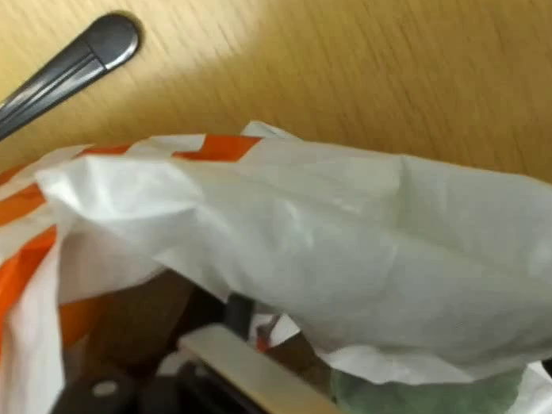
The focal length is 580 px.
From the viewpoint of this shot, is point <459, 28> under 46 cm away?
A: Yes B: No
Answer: A: Yes
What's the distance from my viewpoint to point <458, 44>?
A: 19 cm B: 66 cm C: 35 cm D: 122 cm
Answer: A: 19 cm
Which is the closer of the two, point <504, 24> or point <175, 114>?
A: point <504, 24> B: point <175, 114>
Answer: A: point <504, 24>
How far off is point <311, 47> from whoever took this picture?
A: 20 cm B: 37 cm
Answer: A: 20 cm
